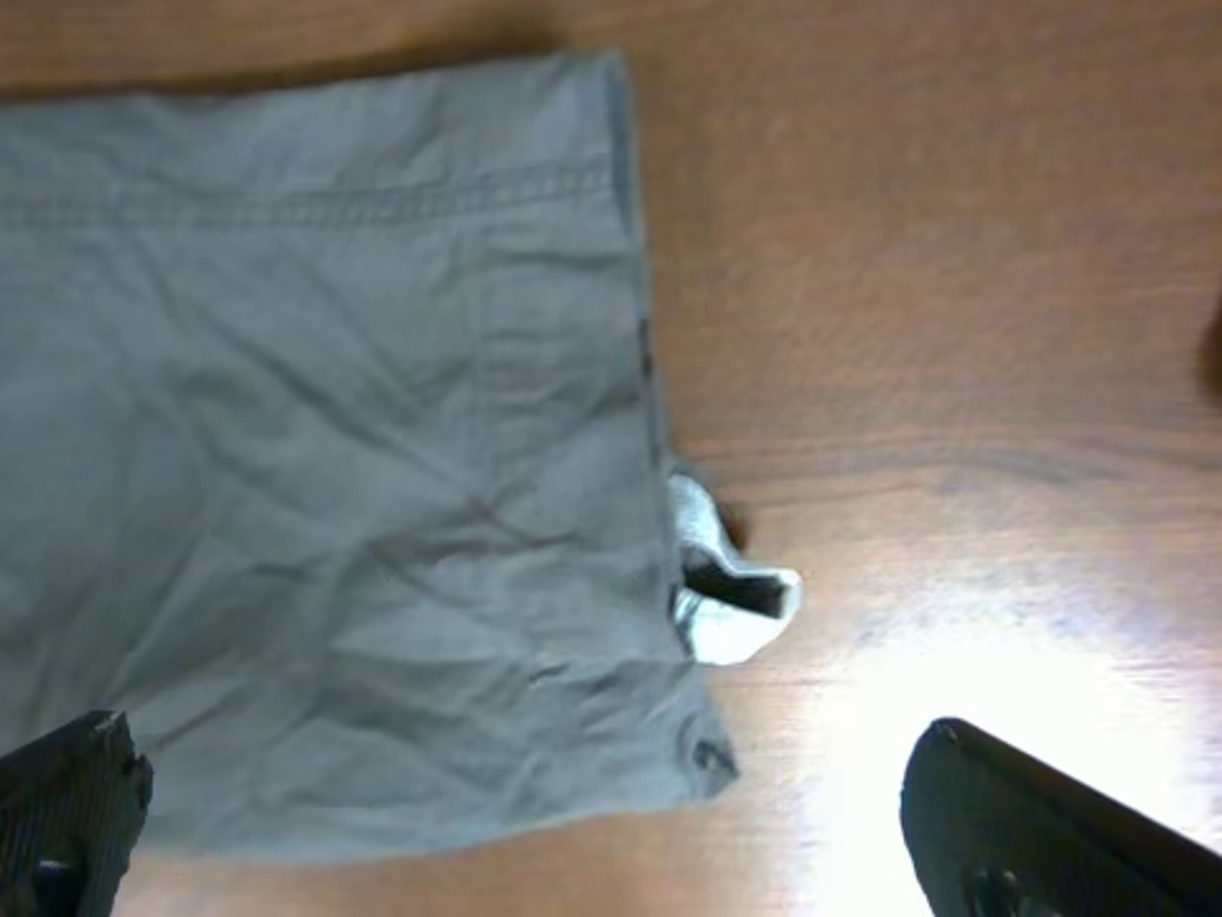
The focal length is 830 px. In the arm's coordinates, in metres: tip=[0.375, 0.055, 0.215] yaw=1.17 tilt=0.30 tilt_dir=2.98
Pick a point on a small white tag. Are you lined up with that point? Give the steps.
Small white tag: at (737, 592)
Where the gripper would land: (568, 469)
Gap right in the picture ≈ 0.064 m
Gap up in the picture ≈ -0.047 m
Picture right, in the arm's axes = (cos(yaw), sin(yaw)) = (cos(1.17), sin(1.17)) = (0.390, 0.921)
Picture up, in the arm's axes = (-sin(yaw), cos(yaw)) = (-0.921, 0.390)
Move = gap right × picture right + gap up × picture up = 0.064 × (0.390, 0.921) + (-0.047) × (-0.921, 0.390) = (0.068, 0.041) m
Goal = tip + move = (0.375, 0.055) + (0.068, 0.041) = (0.443, 0.096) m
Length of the move = √(0.068² + 0.041²) = 0.079 m
Lined up (within 0.02 m)? 0.079 ≥ 0.02, so no
